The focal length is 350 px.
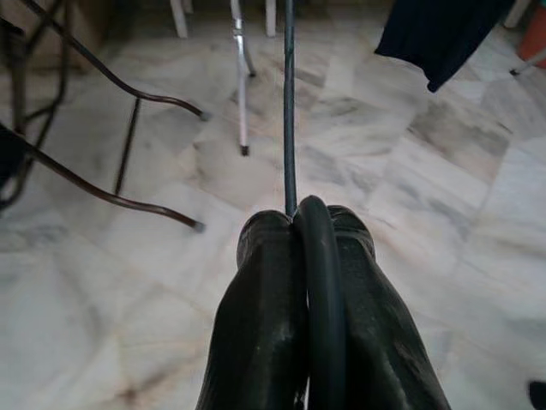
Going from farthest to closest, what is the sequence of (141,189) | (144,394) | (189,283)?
(141,189) → (189,283) → (144,394)

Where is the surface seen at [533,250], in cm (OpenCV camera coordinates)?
(69.0, 12.2, 90.1)

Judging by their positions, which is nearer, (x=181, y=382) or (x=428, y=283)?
(x=181, y=382)

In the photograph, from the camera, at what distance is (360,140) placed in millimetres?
1142

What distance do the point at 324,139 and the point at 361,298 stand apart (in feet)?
3.675

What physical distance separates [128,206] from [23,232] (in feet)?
1.147

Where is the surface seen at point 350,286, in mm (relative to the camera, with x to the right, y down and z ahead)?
(14, 15, 64)

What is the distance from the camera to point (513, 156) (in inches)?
43.12

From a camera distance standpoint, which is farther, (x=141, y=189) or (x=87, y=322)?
(x=141, y=189)

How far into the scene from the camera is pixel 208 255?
34.95 inches

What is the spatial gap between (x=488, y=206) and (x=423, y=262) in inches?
11.32

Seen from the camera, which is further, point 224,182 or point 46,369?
point 224,182

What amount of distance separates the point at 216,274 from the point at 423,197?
625mm

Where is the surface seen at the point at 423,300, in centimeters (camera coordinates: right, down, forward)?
(36.4, 23.2, 83.0)

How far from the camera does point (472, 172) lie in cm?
105.4

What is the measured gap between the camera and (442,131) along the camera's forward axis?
3.825ft

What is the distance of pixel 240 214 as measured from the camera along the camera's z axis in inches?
37.87

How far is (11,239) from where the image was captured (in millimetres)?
916

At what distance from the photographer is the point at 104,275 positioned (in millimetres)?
859

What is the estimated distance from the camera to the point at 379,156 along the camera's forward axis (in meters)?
1.098

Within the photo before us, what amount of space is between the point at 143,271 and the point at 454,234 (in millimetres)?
823

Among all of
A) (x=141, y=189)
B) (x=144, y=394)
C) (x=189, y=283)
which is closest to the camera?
(x=144, y=394)

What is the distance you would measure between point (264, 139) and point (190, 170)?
264 mm
